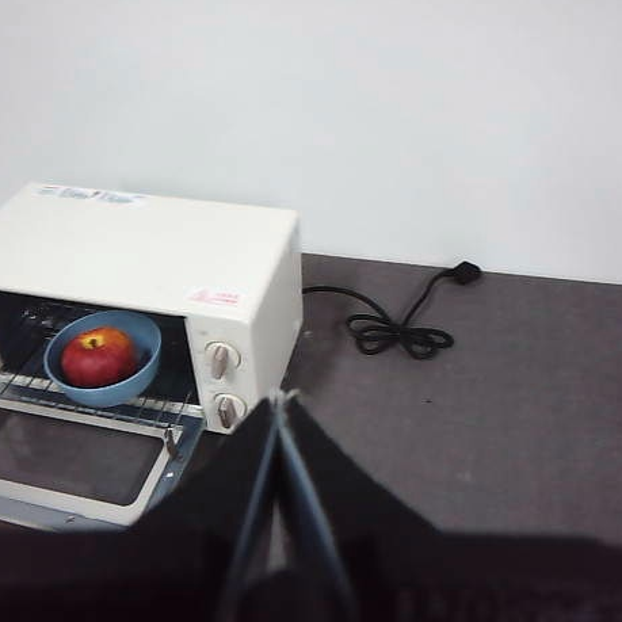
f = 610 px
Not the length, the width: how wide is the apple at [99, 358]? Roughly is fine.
3 inches
